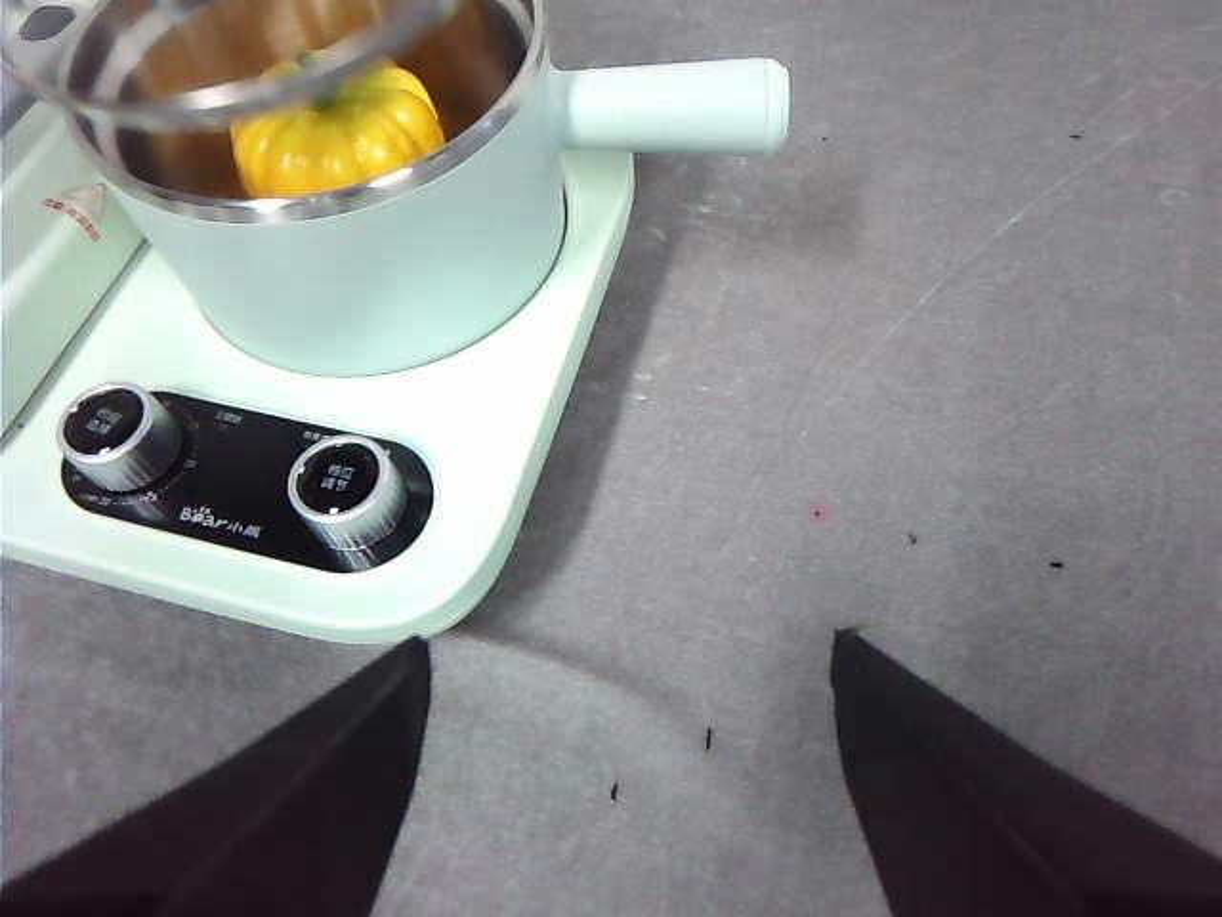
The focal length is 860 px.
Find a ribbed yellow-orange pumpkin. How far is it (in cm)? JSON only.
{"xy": [335, 130], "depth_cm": 31.5}
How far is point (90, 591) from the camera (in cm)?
34.3
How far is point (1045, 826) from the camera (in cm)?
7.4
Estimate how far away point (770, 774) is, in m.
0.300
